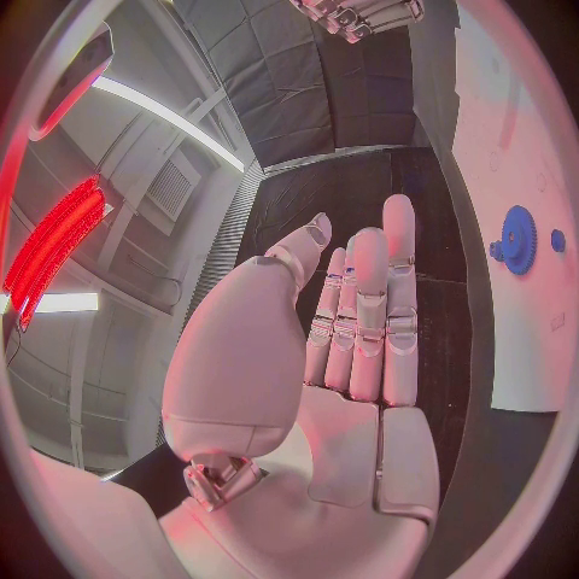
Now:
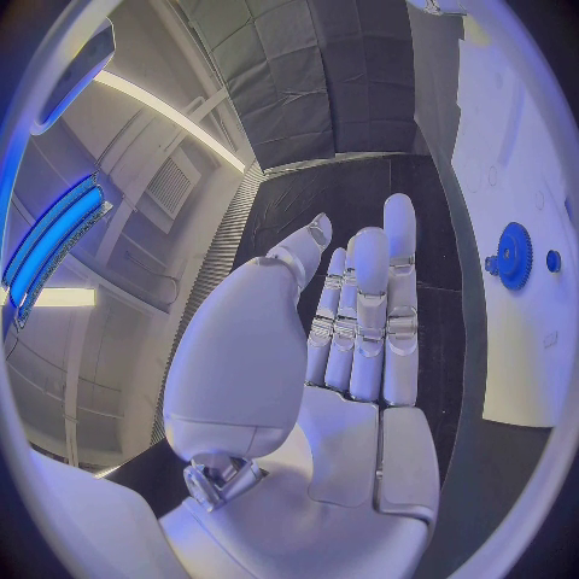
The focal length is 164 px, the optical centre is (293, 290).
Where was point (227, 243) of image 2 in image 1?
[228, 242]
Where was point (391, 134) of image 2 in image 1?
[390, 127]
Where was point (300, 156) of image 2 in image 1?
[300, 152]
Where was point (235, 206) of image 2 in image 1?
[236, 206]
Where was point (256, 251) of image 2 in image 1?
[257, 250]
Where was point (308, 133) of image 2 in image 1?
[307, 129]
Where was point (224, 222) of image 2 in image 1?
[226, 222]
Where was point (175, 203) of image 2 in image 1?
[176, 205]
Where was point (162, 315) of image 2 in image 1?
[165, 317]
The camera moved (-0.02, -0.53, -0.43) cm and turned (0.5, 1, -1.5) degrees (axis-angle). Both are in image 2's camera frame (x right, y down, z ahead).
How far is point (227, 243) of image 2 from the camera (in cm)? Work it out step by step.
In image 1: (228, 242)
Lens distortion: too large to triangulate
Depth by eye ≈ 121.8 cm
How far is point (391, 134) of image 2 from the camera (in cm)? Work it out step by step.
In image 1: (390, 127)
Lens distortion: too large to triangulate
Depth by eye ≈ 78.9 cm
